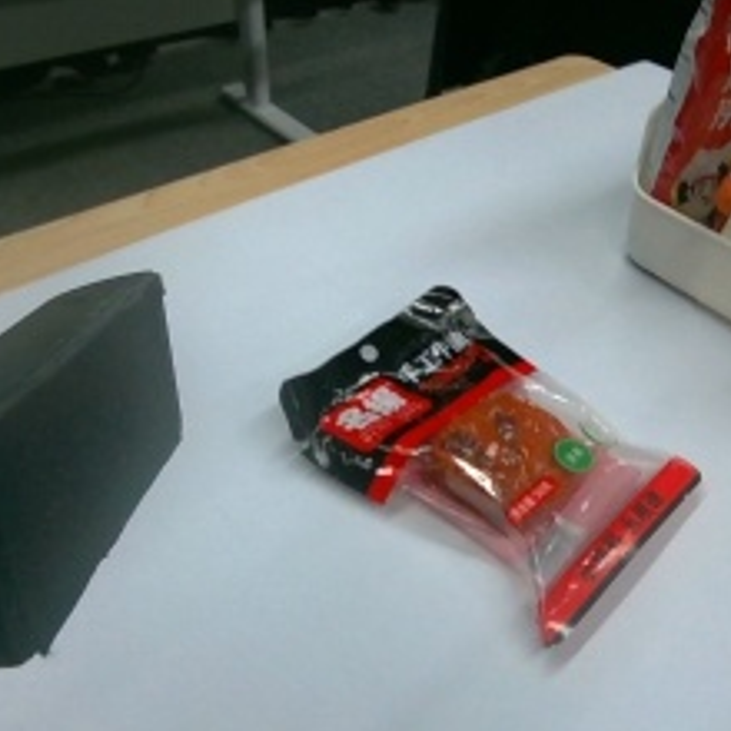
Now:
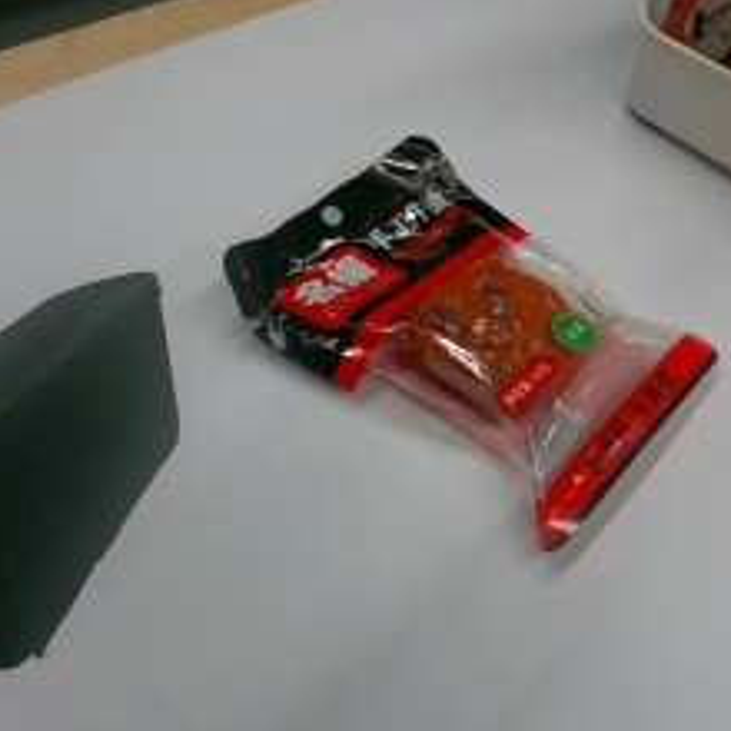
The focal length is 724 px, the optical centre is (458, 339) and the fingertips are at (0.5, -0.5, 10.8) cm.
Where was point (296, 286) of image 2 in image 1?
[338, 414]
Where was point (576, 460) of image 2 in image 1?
[573, 567]
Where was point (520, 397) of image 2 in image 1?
[524, 511]
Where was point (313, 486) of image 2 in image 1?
[348, 587]
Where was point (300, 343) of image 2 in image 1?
[340, 463]
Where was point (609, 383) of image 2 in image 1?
[604, 501]
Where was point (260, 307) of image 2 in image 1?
[308, 431]
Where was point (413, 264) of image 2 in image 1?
[437, 395]
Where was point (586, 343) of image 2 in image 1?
[583, 466]
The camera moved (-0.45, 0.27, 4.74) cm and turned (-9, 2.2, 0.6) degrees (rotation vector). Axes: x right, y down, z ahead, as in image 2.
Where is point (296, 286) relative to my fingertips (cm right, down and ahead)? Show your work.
Same point in image 1: (338, 414)
Lens distortion: small
Corrected for the turn = (338, 414) rotated by (9, -2.2, -0.6) degrees = (310, 301)
Disparity in y = 301 - 286 = 15 px
Pixels from centre = 301 - 339 = -38 px
Depth = (focal length × move down - pixels from centre × move ahead) / disparity = (724 × 0.27 - (-38) × 4.74) / 15 = (195.48 - (-180.12)) / 15 = 375.6 / 15 = 25.0 cm
Right of the camera = (x - centre x) × depth / focal length = (296 - 458) × 25.0 / 724 = -5.6 cm
Down from the camera = (y - centre y) × depth / focal length = (286 - 339) × 25.0 / 724 = -1.8 cm
From the fingertips = (right, down, depth) - fingertips = (-5.6, -1.8, 25.0) - (0.5, -0.5, 10.8) = (-6.1, -1.3, 14.2) cm
Would closing now pinch that exact spot? no
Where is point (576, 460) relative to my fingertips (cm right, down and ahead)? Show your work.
Same point in image 1: (573, 567)
Lens distortion: small
Corrected for the turn = (573, 567) rotated by (9, -2.2, -0.6) degrees = (543, 445)
Disparity in x = 543 - 576 = -33 px
Pixels from centre = 543 - 458 = 85 px
Depth = (focal length × move right - pixels from centre × move ahead) / disparity = (724 × (-0.45) - 85 × 4.74) / (-33) = (-325.8 - 402.9) / (-33) = -728.7 / (-33) = 22.1 cm
Right of the camera = (x - centre x) × depth / focal length = (576 - 458) × 22.1 / 724 = 3.6 cm
Down from the camera = (y - centre y) × depth / focal length = (460 - 339) × 22.1 / 724 = 3.7 cm
From the fingertips = (right, down, depth) - fingertips = (3.6, 3.7, 22.1) - (0.5, -0.5, 10.8) = (3.1, 4.2, 11.3) cm
Would closing now pinch that exact spot? no
